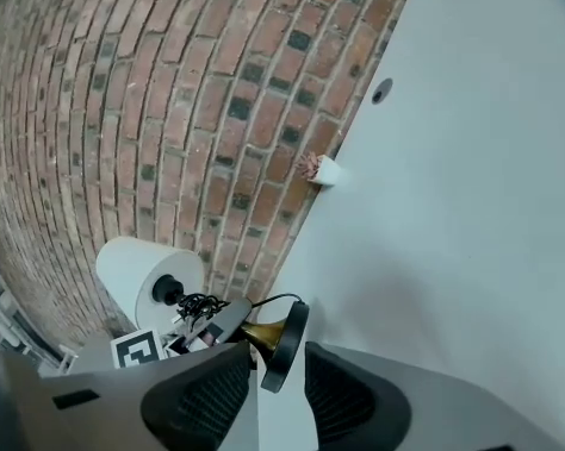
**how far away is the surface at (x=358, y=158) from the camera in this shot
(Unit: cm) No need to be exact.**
Maybe 31 cm.

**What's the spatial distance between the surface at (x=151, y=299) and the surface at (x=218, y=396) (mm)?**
~223 mm

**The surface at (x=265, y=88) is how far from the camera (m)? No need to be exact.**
It's roughly 0.33 m from the lens.

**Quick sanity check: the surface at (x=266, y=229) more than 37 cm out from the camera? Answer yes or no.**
yes

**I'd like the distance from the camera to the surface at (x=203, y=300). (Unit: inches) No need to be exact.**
10 in.

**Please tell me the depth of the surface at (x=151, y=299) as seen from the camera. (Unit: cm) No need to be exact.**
Somewhere near 22 cm.

